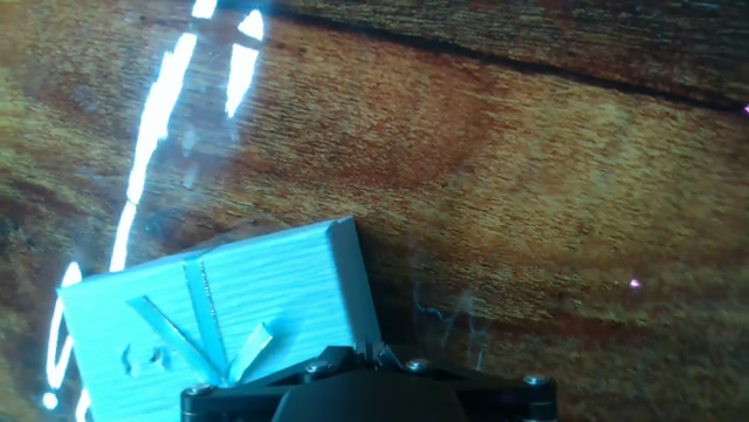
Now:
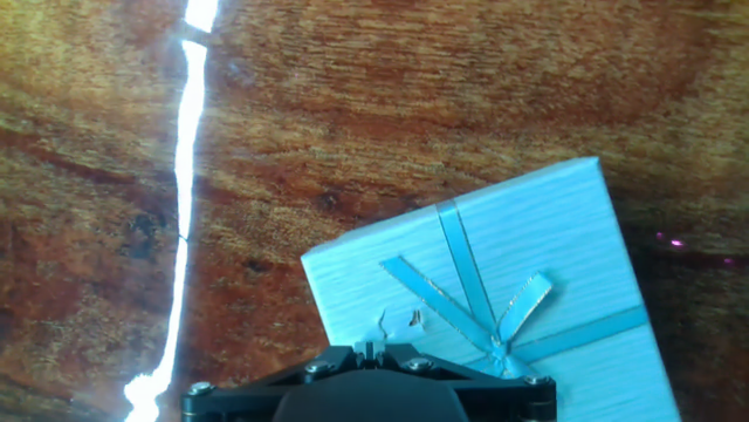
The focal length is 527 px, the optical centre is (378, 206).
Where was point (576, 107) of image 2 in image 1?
[368, 168]
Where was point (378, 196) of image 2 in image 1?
[196, 226]
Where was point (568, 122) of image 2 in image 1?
[361, 181]
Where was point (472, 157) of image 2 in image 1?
[279, 202]
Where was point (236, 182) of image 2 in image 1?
[77, 197]
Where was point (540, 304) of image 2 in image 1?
[261, 353]
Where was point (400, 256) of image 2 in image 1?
[146, 297]
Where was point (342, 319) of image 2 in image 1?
[90, 349]
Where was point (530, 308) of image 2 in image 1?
[253, 356]
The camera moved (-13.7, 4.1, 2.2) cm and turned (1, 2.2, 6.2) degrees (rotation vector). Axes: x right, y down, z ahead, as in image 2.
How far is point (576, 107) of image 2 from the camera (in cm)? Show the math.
Same point in image 1: (368, 168)
Lens distortion: small
Corrected for the turn = (368, 168) rotated by (-1, -2.2, -6.2) degrees = (344, 180)
Parallax in x = 344 − 576 = -232 px
Pixels from centre = 344 − 378 = -34 px
Depth = (focal length × move right − pixels from centre × move ahead) ÷ parallax = (527 × (-13.7) − (-34) × 2.2) ÷ (-232) = (-7219.9 − (-74.8)) ÷ (-232) = -7145.1 ÷ (-232) = 30.8 cm
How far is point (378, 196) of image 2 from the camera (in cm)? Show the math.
Same point in image 1: (196, 226)
Lens distortion: small
Corrected for the turn = (196, 226) rotated by (-1, -2.2, -6.2) degrees = (177, 256)
Parallax in x = 177 − 378 = -201 px
Pixels from centre = 177 − 378 = -201 px
Depth = (focal length × move right − pixels from centre × move ahead) ÷ parallax = (527 × (-13.7) − (-201) × 2.2) ÷ (-201) = (-7219.9 − (-442.2)) ÷ (-201) = -6777.7 ÷ (-201) = 33.7 cm
